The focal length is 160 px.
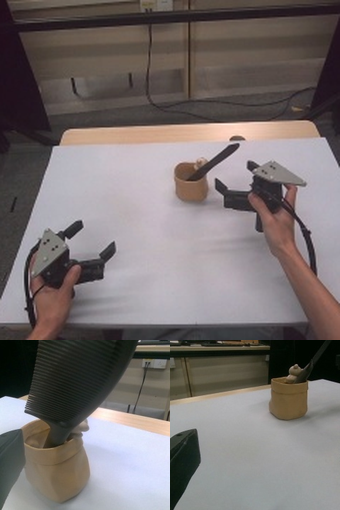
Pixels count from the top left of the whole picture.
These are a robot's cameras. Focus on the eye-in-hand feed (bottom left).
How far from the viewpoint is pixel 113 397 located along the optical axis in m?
1.542

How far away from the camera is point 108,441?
29.2cm

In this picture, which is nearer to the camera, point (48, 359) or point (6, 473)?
point (6, 473)

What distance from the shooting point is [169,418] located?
136.4 cm

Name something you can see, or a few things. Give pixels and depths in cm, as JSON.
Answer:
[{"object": "tan pouch", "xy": [55, 471], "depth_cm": 16.6}, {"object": "white tabletop", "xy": [133, 468], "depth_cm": 23.1}, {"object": "black comb", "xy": [76, 377], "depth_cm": 10.0}]

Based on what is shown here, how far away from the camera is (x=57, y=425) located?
137 millimetres

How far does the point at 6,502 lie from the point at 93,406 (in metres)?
0.169

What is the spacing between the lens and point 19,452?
85 mm

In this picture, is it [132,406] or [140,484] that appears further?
[132,406]

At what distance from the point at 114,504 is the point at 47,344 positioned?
0.579ft

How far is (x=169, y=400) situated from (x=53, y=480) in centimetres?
136.3

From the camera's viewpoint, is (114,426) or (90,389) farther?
(114,426)

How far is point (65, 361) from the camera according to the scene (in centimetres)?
9.4

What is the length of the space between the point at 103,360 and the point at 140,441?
0.744 feet

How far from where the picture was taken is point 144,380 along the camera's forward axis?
4.341ft

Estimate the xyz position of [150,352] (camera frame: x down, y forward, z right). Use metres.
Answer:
(-0.410, 0.885, 0.364)

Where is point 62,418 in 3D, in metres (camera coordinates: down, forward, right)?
(-0.005, 0.130, -0.018)

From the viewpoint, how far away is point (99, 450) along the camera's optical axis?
271 millimetres
